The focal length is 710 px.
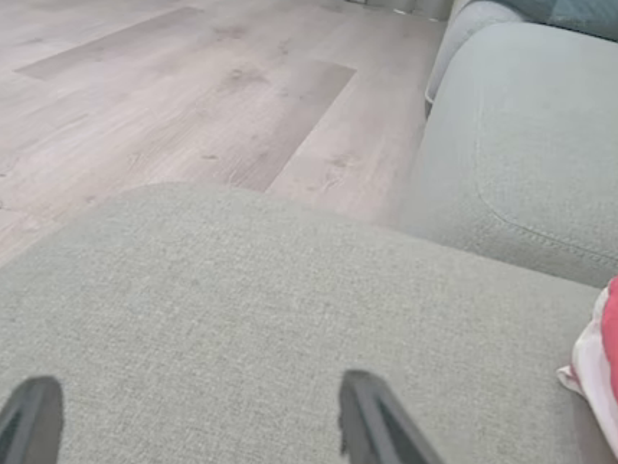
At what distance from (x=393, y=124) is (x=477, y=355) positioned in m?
1.690

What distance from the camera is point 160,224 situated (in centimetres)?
42.8

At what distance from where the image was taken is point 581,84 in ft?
3.477

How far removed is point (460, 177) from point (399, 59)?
6.725 feet

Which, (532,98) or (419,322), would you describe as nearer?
(419,322)

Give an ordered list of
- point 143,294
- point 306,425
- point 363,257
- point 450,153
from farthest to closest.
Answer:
point 450,153 → point 363,257 → point 143,294 → point 306,425

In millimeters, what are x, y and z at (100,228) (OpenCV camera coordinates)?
(-124, -3, 412)

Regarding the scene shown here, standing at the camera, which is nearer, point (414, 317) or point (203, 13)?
point (414, 317)

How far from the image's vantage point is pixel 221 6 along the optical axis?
9.469 ft

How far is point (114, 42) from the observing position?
210.2cm

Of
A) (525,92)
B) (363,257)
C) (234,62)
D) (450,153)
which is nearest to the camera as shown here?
(363,257)

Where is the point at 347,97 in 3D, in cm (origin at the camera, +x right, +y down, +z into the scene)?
(10.2, -37.7, 212.8)

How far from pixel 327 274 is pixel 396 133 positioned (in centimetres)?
157.7

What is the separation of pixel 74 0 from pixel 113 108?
1.057 metres

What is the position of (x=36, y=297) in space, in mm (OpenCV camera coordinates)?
(-133, 31, 331)

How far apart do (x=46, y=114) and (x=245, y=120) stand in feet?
1.590

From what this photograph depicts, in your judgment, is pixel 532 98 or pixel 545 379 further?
pixel 532 98

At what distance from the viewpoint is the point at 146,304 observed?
1.105 feet

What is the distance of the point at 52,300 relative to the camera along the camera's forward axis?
0.329 m

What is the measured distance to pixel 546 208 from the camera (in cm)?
66.5

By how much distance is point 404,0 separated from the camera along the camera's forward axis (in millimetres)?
3685

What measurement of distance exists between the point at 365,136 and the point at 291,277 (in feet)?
4.910

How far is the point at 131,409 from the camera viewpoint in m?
0.266
